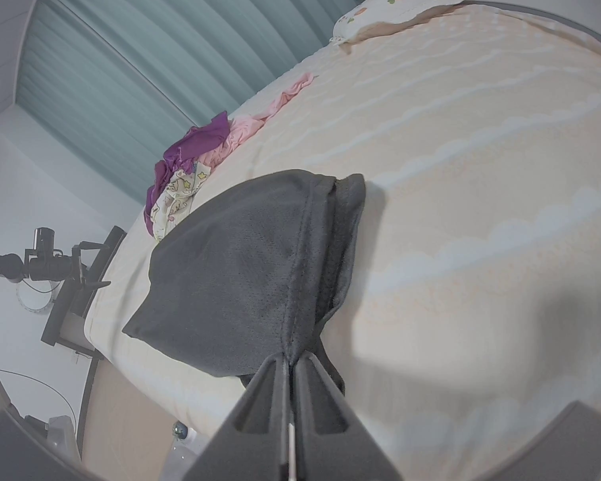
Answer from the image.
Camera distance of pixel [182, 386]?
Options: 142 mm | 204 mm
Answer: 142 mm
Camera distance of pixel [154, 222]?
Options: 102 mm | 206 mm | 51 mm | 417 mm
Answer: 417 mm
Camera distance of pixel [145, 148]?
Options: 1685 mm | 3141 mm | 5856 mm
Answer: 1685 mm
